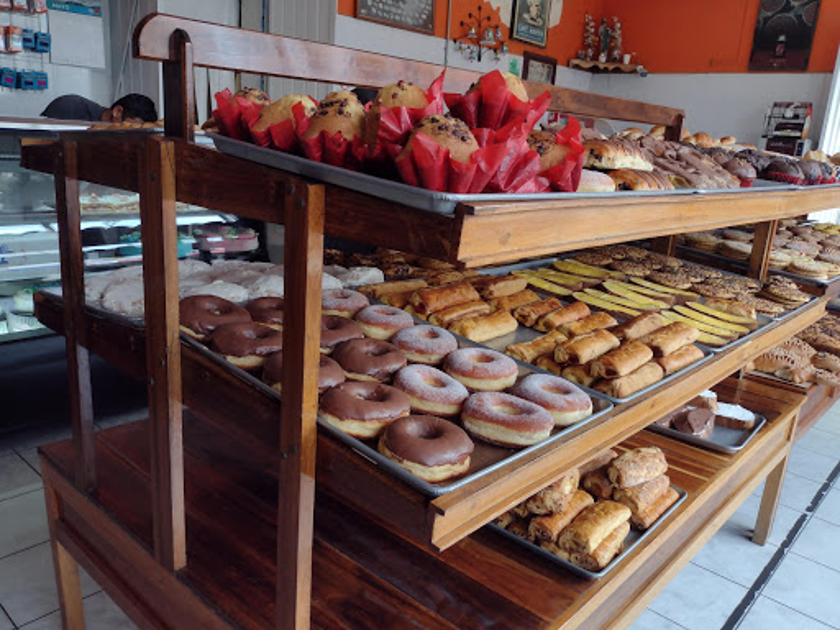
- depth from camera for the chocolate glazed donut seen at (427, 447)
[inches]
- About 39.1 in
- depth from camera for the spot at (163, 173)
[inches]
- About 41.5 in
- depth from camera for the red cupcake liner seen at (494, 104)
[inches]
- About 42.8 in
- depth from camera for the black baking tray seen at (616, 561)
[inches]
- About 49.5 in
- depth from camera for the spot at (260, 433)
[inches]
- About 41.5 in
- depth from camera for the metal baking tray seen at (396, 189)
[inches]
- About 33.9 in
